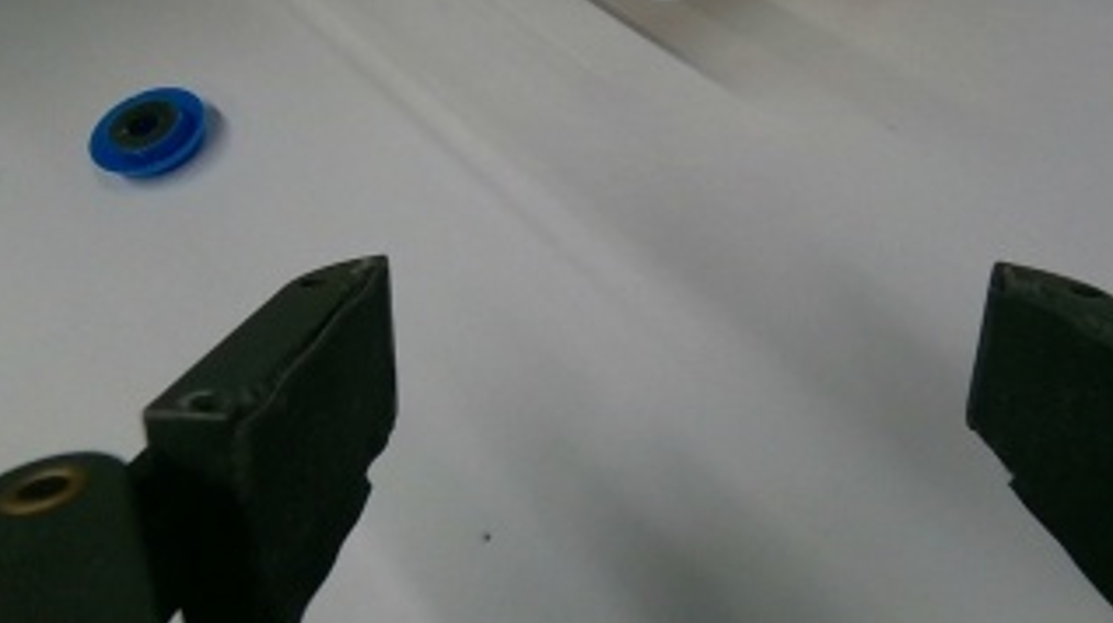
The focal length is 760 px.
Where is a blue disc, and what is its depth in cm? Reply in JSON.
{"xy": [152, 127], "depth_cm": 20.1}
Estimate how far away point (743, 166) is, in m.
0.186
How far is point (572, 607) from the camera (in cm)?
13.5
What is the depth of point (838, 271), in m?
0.168
